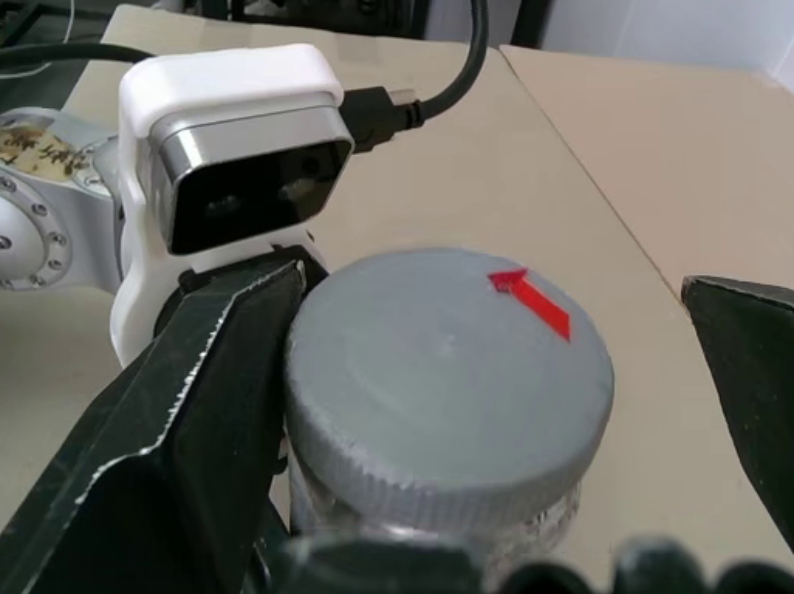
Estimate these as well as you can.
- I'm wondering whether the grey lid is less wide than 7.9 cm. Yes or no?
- yes
